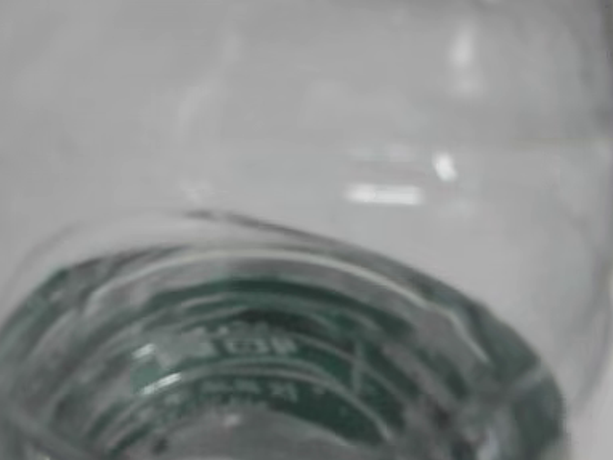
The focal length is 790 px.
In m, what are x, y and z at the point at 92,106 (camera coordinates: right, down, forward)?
(-0.100, -0.058, 0.362)

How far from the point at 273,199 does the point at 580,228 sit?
114 mm

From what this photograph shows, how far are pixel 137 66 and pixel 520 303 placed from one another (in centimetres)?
23.7

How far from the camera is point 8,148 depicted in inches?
12.58

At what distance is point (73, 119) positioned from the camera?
0.35 meters

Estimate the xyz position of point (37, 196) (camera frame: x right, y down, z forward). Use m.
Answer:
(-0.101, -0.013, 0.291)

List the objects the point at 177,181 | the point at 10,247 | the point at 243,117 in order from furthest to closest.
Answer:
the point at 243,117 > the point at 177,181 > the point at 10,247

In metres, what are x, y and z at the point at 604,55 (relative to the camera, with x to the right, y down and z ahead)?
(0.167, -0.099, 0.470)

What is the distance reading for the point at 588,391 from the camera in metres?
0.23

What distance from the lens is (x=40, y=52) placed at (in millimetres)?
406

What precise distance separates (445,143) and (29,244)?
7.40 inches

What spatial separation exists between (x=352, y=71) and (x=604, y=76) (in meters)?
0.14

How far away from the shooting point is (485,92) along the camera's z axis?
41.3cm

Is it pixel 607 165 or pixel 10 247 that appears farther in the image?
pixel 607 165

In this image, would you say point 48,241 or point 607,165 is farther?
point 607,165

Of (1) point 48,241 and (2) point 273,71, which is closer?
(1) point 48,241

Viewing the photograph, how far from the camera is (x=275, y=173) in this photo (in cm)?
32.4

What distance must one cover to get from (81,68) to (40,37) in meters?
0.04

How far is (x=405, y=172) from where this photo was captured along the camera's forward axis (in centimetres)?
33.4

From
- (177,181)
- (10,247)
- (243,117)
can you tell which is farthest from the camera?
(243,117)

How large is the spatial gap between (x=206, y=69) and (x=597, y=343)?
24.0 cm

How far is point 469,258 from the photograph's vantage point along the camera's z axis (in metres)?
0.28

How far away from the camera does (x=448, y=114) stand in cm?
38.6
